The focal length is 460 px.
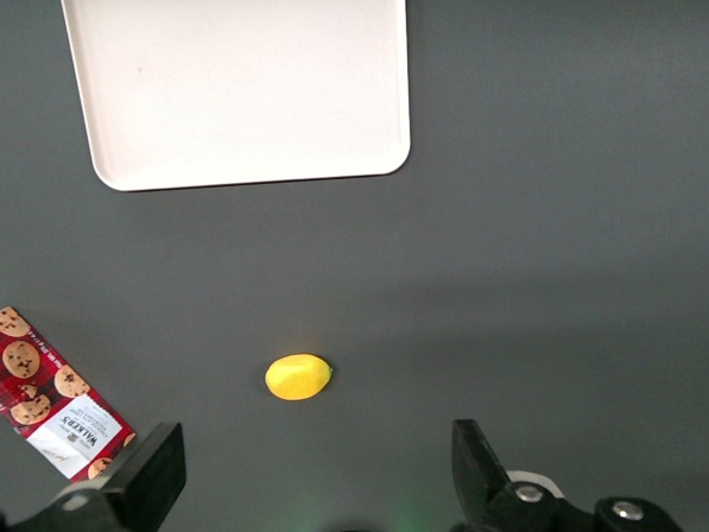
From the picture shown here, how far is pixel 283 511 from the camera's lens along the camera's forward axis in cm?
66.9

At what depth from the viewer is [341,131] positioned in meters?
0.547

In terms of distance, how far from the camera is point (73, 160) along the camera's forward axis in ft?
1.820

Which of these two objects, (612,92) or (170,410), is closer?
(612,92)

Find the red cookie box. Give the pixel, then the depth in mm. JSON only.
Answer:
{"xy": [43, 394], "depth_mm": 574}

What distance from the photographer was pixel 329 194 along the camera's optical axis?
0.563 m

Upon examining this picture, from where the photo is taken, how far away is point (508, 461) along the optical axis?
25.46 inches

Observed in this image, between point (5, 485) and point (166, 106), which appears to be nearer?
point (166, 106)

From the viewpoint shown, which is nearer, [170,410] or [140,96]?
[140,96]

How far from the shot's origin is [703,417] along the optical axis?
63.0cm

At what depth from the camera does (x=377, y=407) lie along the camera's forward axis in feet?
2.060

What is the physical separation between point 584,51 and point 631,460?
54.7 centimetres

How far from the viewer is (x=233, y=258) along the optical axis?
1.908ft

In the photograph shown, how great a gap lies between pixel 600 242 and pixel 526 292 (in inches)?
4.24

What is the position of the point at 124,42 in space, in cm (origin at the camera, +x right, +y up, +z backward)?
(-26.3, 25.5, -52.5)

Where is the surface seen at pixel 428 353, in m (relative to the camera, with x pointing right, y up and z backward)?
(0.097, -0.116, -0.609)

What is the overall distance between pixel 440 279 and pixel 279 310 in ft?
0.688

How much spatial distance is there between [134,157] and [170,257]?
0.417 ft
